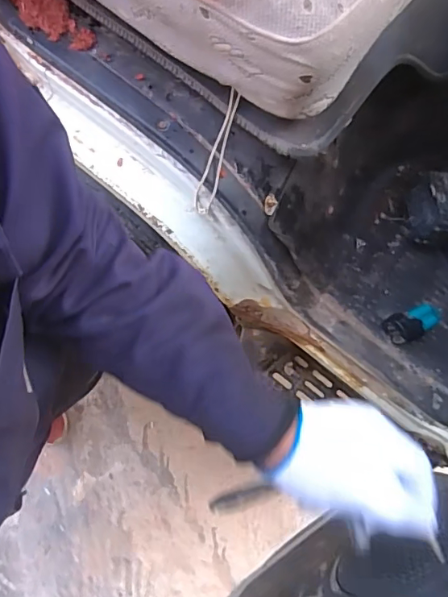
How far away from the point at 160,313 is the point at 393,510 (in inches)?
8.90

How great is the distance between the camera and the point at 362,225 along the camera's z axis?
89.7 cm

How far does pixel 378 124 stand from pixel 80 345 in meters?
0.65

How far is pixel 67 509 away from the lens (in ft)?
4.29

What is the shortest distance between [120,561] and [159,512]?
5.79 inches

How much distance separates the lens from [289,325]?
90.7 cm

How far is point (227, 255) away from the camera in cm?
79.1

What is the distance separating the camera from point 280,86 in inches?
20.83

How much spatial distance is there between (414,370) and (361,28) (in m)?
0.57

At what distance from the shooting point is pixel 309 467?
15.86 inches

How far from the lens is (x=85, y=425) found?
4.472 feet

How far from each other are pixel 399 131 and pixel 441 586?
0.68 m

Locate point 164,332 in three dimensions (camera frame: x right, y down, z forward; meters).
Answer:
(-0.052, 0.023, 0.386)

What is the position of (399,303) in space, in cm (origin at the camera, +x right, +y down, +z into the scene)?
(29.3, -0.3, 88.2)

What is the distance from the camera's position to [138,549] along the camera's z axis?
50.51 inches

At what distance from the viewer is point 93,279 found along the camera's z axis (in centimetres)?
37.2

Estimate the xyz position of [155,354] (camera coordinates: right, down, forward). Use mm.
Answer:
(-58, 40, 381)
